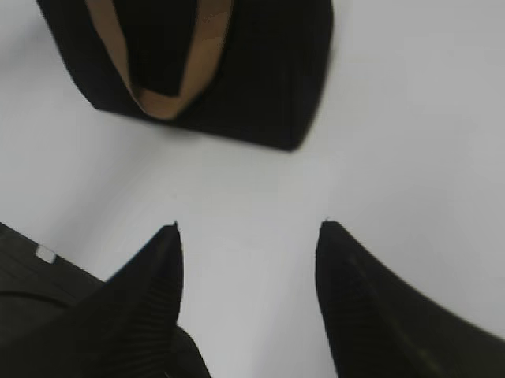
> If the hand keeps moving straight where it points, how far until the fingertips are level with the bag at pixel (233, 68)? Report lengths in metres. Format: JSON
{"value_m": 0.238}
